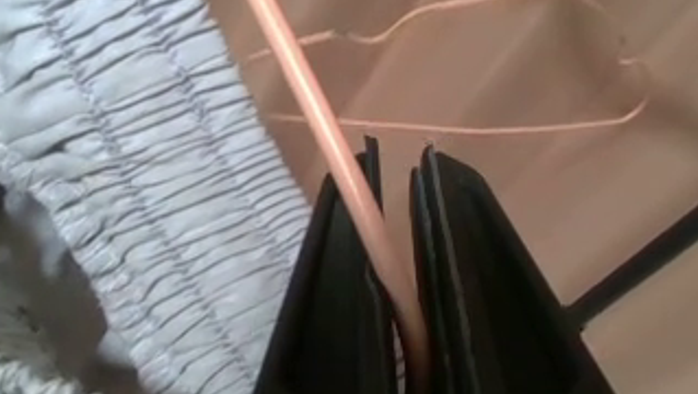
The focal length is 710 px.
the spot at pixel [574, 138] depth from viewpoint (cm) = 78
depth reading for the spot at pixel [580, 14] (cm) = 69
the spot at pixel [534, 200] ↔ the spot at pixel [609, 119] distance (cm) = 14
